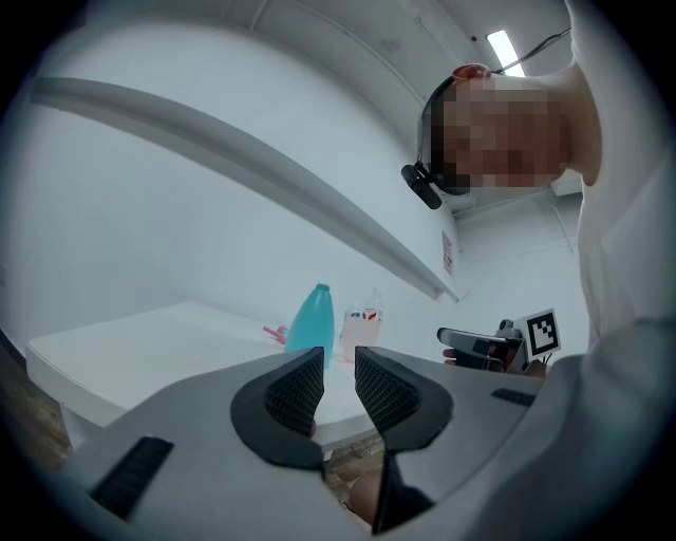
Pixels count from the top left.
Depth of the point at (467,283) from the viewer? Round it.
Close to 202 centimeters.
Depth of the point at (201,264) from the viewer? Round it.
Close to 54 centimeters.
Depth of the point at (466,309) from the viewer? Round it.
Close to 190 centimeters.
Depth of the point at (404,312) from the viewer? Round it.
Close to 131 centimeters.
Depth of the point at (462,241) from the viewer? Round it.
Close to 230 centimeters.
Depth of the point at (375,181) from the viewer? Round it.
Close to 106 centimeters.
